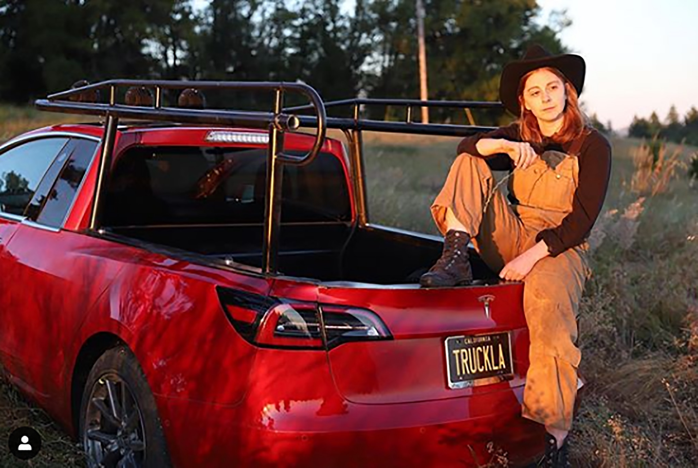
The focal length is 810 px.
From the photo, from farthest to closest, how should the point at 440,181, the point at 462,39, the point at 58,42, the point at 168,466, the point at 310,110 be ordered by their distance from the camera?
the point at 462,39
the point at 58,42
the point at 440,181
the point at 310,110
the point at 168,466

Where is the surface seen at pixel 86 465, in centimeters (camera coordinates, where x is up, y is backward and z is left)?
(-99, -347, 112)

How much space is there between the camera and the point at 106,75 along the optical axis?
4416cm

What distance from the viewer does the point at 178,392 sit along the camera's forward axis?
282cm

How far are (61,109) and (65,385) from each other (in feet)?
4.07

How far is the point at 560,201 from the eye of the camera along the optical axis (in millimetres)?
3551

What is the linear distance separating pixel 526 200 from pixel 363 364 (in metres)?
1.40

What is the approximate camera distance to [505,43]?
5056 cm

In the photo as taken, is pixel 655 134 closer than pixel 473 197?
No

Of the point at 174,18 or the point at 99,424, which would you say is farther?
the point at 174,18

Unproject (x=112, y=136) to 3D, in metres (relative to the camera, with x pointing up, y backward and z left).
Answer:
(0.44, -3.65, 1.06)

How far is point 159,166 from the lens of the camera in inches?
159

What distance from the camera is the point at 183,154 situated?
4105 millimetres

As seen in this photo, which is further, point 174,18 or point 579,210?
point 174,18

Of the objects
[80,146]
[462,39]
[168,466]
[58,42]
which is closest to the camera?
[168,466]

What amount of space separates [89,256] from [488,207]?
1.72m

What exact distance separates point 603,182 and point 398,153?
19896mm

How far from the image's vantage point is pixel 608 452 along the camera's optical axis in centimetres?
355

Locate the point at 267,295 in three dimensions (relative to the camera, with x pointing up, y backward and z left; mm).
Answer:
(-200, -2664, 269)

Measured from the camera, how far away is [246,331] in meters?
2.66

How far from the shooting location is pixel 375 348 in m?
2.66

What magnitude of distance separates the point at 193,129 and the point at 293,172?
2.42 ft

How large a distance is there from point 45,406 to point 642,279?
193 inches
